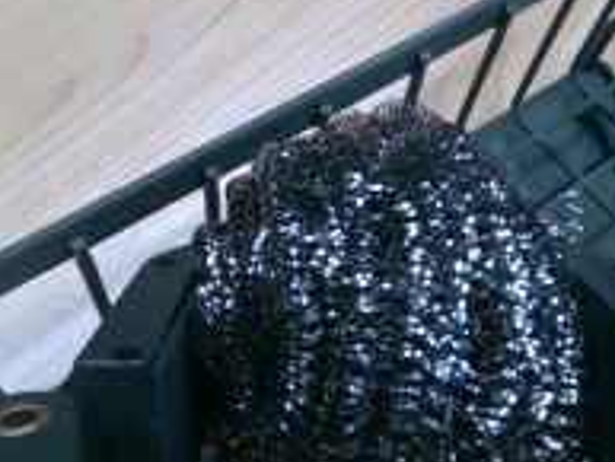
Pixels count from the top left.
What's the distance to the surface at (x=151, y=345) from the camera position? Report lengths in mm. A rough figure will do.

Looks like 74 mm.

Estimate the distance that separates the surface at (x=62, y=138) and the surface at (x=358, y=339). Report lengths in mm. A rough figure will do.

203 mm or so.

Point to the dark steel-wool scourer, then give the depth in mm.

(x=390, y=339), 72 mm

